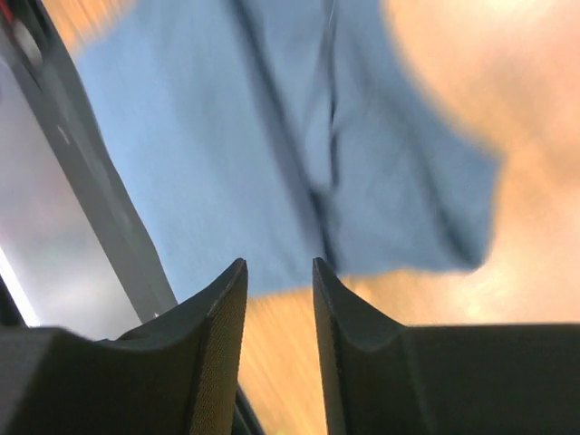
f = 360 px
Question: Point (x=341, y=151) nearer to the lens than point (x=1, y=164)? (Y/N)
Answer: Y

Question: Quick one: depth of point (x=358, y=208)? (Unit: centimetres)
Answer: 23.4 centimetres

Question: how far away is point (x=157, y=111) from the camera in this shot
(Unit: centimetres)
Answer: 26.5 centimetres

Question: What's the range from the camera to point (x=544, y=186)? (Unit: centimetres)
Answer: 17.4 centimetres

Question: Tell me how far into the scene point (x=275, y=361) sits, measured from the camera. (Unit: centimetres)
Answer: 32.5 centimetres

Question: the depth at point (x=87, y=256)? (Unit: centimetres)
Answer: 47.9 centimetres

